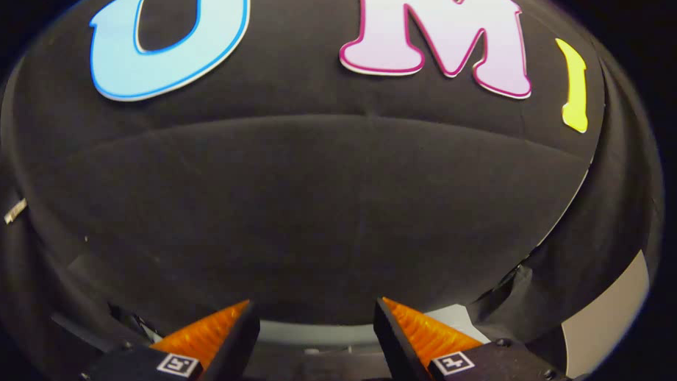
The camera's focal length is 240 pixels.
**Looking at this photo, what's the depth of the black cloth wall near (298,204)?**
37.9 centimetres

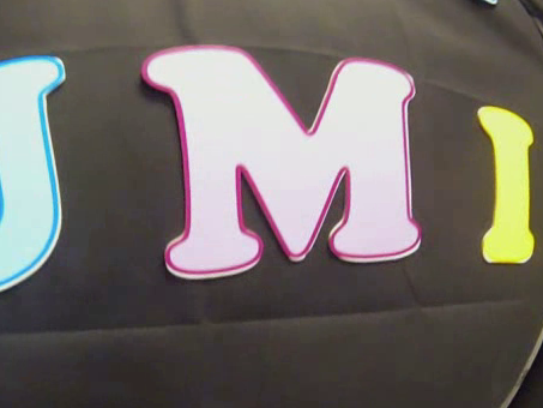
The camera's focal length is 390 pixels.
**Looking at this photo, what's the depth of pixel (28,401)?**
37.7 centimetres

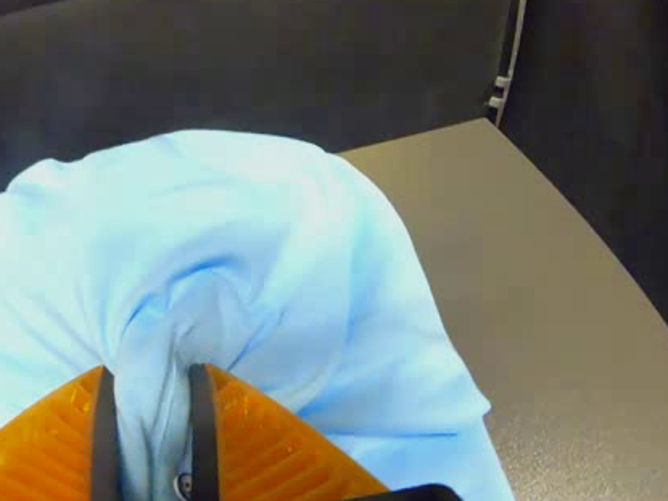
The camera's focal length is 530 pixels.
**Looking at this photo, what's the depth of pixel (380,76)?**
68.3 centimetres

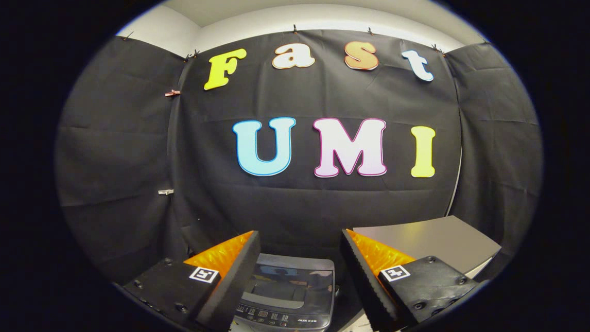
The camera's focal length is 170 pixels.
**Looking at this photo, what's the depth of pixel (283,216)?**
34.5 centimetres

